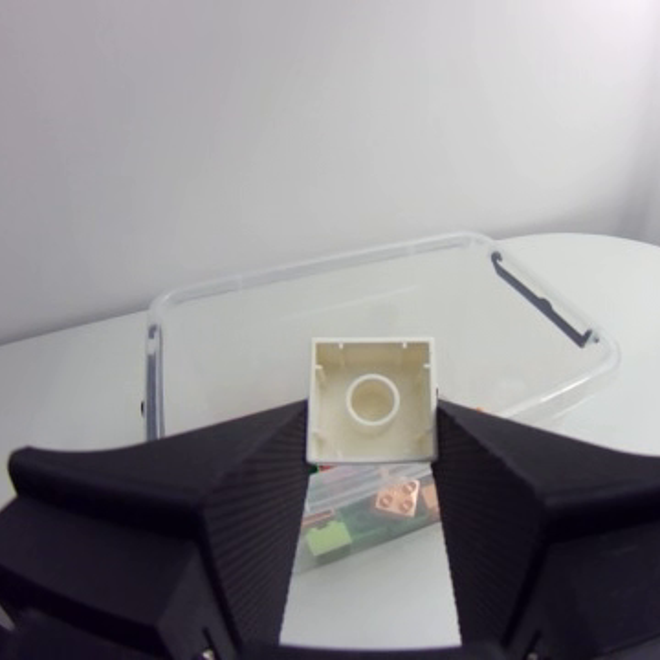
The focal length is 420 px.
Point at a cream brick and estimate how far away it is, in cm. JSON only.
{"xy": [373, 389], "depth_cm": 10.6}
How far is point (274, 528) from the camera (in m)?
0.067
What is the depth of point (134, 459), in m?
0.050
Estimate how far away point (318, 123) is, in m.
0.518
